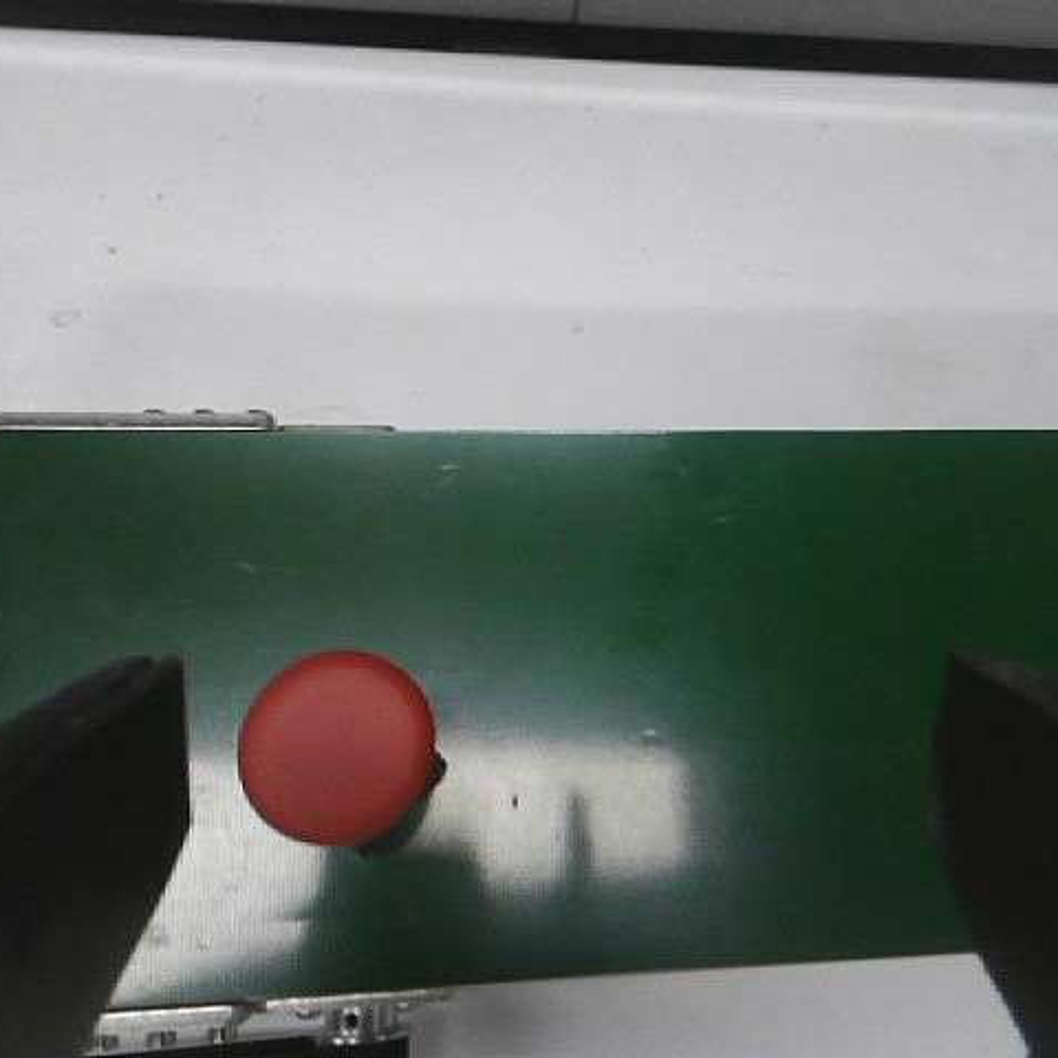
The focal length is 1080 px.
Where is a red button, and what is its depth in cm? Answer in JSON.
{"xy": [338, 732], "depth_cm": 22.2}
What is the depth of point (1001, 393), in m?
0.408
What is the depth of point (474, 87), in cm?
42.8
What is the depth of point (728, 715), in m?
0.295
